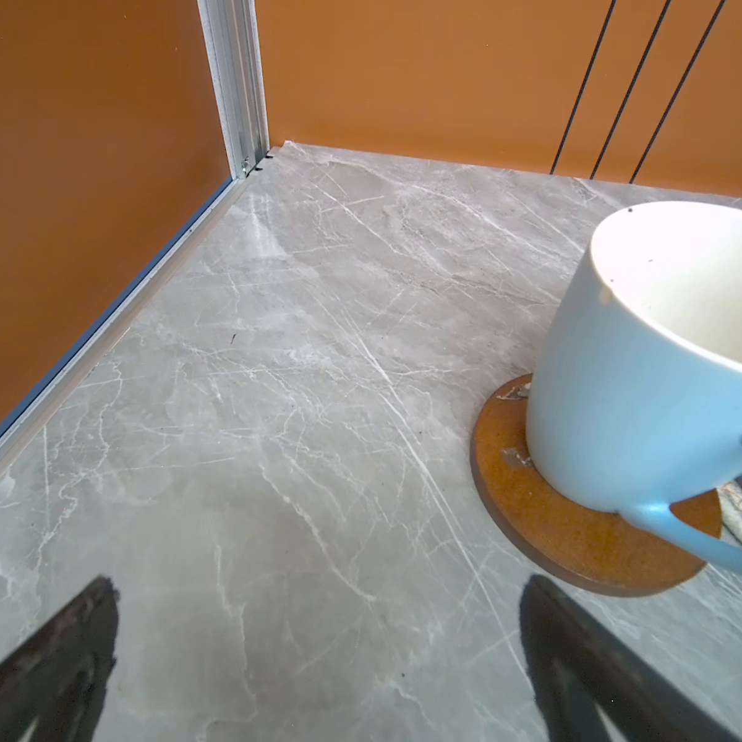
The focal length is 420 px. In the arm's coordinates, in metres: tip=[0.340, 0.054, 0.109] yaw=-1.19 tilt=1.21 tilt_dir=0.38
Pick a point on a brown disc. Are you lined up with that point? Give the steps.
Brown disc: at (584, 545)
Spot straight below the gripper: (321, 679)
Gap right in the picture ≈ 0.117 m
Gap up in the picture ≈ 0.042 m
Picture right, in the arm's axes = (cos(yaw), sin(yaw)) = (cos(-1.19), sin(-1.19)) = (0.372, -0.928)
Picture up, in the arm's axes = (-sin(yaw), cos(yaw)) = (0.928, 0.372)
Move = gap right × picture right + gap up × picture up = 0.117 × (0.372, -0.928) + 0.042 × (0.928, 0.372) = (0.083, -0.093) m
New position = tip + move = (0.340, 0.054) + (0.083, -0.093) = (0.423, -0.039) m
Distance to move = √(0.083² + (-0.093)²) = 0.125 m
Lined up (within 0.02 m)? 0.125 ≥ 0.02, so no
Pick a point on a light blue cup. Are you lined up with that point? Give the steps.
Light blue cup: at (724, 333)
Spot straight below the gripper: (321, 679)
Gap right in the picture ≈ 0.159 m
Gap up in the picture ≈ 0.088 m
Picture right, in the arm's axes = (cos(yaw), sin(yaw)) = (cos(-1.19), sin(-1.19)) = (0.372, -0.928)
Picture up, in the arm's axes = (-sin(yaw), cos(yaw)) = (0.928, 0.372)
Move = gap right × picture right + gap up × picture up = 0.159 × (0.372, -0.928) + 0.088 × (0.928, 0.372) = (0.141, -0.115) m
New position = tip + move = (0.340, 0.054) + (0.141, -0.115) = (0.481, -0.061) m
Distance to move = √(0.141² + (-0.115)²) = 0.182 m
Lined up (within 0.02 m)? 0.182 ≥ 0.02, so no
